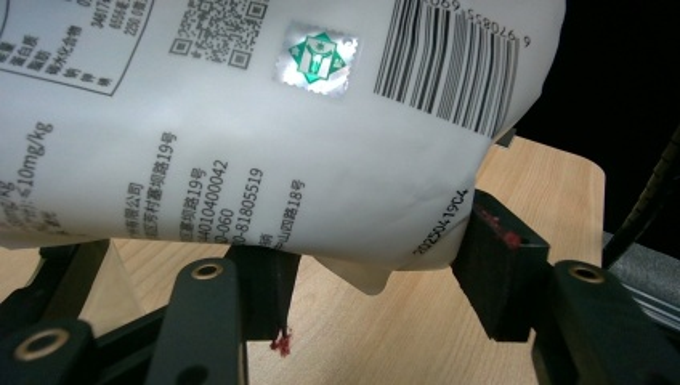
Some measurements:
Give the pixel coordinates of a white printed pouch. column 265, row 127
